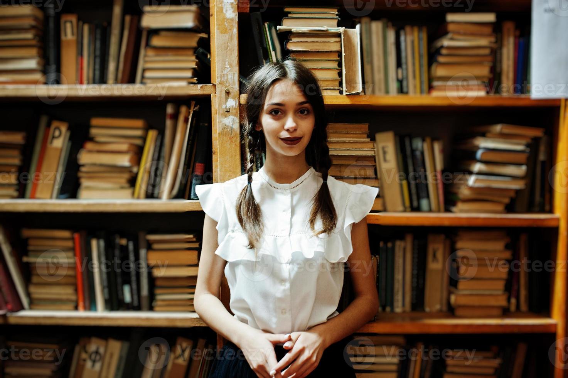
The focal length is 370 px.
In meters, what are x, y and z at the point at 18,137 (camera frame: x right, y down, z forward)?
(-0.96, -0.19, 1.33)

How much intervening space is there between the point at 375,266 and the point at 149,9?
1206 mm

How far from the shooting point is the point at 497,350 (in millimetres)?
1367

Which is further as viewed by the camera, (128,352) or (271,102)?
(128,352)

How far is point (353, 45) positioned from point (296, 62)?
0.22 meters

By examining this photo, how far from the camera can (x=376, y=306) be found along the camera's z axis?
114cm

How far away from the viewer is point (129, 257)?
133cm

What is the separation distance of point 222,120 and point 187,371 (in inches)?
37.1

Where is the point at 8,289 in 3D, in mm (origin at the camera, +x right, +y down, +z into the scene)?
(-998, 365, 1326)

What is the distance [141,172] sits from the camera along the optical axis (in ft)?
4.41

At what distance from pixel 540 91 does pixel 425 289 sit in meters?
0.78

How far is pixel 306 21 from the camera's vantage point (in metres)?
1.24

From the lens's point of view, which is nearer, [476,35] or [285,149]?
[285,149]

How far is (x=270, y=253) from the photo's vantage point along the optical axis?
1.04 m

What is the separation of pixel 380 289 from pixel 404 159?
48 cm

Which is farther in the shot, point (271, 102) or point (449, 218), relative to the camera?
point (449, 218)

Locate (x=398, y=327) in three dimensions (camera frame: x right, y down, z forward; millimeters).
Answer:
(388, 471, 1244)

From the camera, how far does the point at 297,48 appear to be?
1215mm

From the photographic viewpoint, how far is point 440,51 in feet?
4.19

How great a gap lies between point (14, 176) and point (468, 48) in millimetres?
1683

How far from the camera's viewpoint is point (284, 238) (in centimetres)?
105
